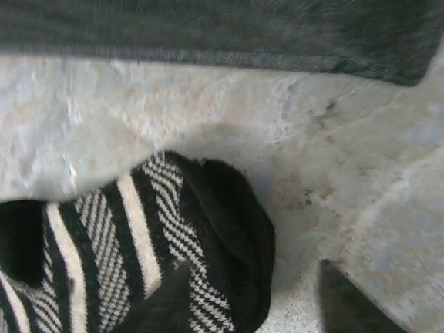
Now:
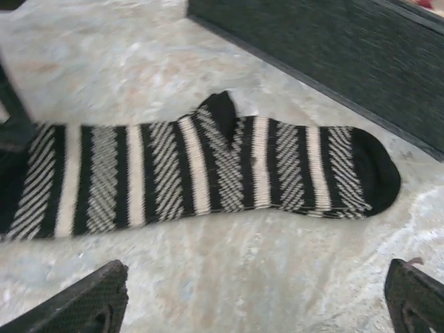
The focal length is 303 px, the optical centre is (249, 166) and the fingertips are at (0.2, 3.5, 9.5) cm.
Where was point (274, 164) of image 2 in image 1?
[95, 279]
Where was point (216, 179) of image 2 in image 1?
out of view
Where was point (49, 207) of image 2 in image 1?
out of view
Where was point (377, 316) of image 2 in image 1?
out of view
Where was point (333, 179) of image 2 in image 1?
[173, 273]
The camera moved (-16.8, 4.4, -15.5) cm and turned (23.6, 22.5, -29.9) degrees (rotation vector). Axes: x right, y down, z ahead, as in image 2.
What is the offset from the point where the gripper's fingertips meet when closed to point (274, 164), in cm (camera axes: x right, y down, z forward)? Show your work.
Same point in image 1: (95, 279)
Lens distortion: small
Corrected for the turn = (95, 279) rotated by (-23.6, -22.5, 29.9) degrees = (-315, 328)
Shift in x = -315 − 274 = -589 px
Pixels from centre = -315 − 249 = -564 px
Depth = (focal length × move right − pixels from centre × move ahead) / shift = (303 × (-16.8) − (-564) × (-15.5)) / (-589) = (-5090.4 − 8742) / (-589) = -13832.4 / (-589) = 23.5 cm
Right of the camera = (x − centre x) × depth / focal length = (274 − 249) × 23.5 / 303 = 1.9 cm
Down from the camera = (y − centre y) × depth / focal length = (164 − 166) × 23.5 / 303 = -0.2 cm
Offset = (right, down, depth) − fingertips = (1.9, -0.2, 23.5) − (0.2, 3.5, 9.5) = (1.7, -3.7, 14.0) cm
Would closing now pinch that exact spot? no
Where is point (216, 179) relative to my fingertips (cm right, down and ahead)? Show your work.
Same point in image 1: out of view, so can't triangulate
Depth ≈ 21.9 cm
Right of the camera = (x − centre x) × depth / focal length = (216 − 249) × 21.9 / 303 = -2.4 cm
Down from the camera = (y − centre y) × depth / focal length = (179 − 166) × 21.9 / 303 = 0.9 cm
Offset = (right, down, depth) − fingertips = (-2.4, 0.9, 21.9) − (0.2, 3.5, 9.5) = (-2.6, -2.6, 12.4) cm
Would closing now pinch that exact spot? no
